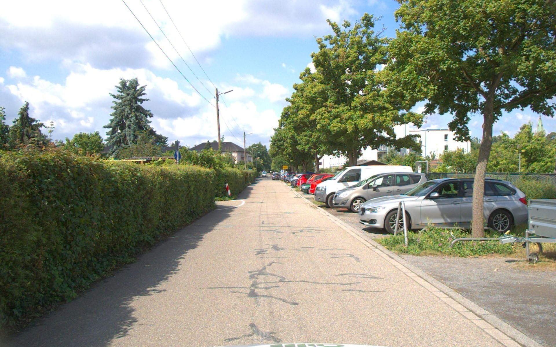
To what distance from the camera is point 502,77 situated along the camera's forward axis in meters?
9.84

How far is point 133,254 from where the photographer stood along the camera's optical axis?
340 inches

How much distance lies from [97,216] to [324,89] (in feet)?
58.6

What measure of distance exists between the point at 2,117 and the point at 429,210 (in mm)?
11155

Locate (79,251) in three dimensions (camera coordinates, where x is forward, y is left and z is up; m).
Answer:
(6.04, 2.63, -1.00)

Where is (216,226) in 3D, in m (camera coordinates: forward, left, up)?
(13.91, 1.98, -1.57)

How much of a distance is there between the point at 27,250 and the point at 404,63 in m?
8.69

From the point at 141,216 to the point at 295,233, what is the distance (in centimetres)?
449

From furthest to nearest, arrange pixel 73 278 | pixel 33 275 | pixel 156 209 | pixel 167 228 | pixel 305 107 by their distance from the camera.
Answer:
1. pixel 305 107
2. pixel 167 228
3. pixel 156 209
4. pixel 73 278
5. pixel 33 275

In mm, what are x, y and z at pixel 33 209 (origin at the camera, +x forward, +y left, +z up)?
(5154, 2749, -409)

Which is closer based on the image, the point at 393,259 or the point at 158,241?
the point at 393,259

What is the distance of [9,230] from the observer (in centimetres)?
445

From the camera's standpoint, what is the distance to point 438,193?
13766mm

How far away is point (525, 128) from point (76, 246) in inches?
1209

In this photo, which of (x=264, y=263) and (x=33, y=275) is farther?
(x=264, y=263)

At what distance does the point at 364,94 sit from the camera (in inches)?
948

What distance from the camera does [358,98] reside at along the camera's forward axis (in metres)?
22.3

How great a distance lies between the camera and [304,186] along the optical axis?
36948mm

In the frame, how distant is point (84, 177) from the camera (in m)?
6.18

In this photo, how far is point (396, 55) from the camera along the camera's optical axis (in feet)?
33.6

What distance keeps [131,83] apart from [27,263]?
57.0 m

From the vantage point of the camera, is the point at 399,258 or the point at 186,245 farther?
the point at 186,245

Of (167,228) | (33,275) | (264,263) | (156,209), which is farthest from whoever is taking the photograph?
(167,228)
